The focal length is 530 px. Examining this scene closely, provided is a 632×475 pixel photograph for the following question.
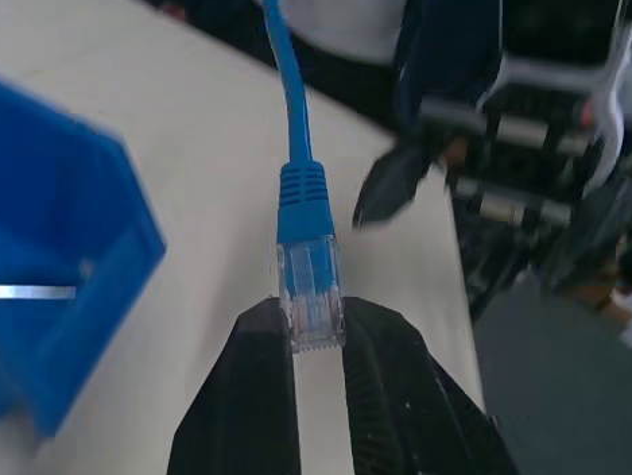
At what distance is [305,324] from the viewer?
0.313ft

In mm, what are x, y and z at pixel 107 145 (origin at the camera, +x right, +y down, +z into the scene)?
(-91, -40, 226)

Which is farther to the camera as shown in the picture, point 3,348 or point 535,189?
point 535,189

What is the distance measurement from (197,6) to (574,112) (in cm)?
81.7

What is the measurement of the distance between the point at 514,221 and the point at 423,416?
188mm

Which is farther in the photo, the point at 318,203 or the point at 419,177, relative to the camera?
the point at 419,177

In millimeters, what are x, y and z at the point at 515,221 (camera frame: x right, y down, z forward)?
(85, -6, 235)

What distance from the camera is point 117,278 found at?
213 mm

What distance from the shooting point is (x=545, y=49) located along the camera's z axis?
0.211 metres

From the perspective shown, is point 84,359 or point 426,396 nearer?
point 426,396

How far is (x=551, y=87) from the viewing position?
21.6cm

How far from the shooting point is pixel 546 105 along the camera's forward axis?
0.218 m

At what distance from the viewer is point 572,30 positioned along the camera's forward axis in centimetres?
20.2

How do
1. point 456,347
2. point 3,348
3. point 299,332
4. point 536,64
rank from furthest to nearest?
point 456,347
point 536,64
point 3,348
point 299,332

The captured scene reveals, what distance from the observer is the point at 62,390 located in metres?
0.179

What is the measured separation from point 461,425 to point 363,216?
6.18 inches

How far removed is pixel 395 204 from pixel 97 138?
0.429 feet

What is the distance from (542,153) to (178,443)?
203 millimetres

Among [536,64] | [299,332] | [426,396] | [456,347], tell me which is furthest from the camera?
[456,347]

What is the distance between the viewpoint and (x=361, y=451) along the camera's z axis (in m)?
0.072

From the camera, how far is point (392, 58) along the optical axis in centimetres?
89.7

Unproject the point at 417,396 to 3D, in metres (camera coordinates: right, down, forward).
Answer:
(0.013, 0.020, 0.067)
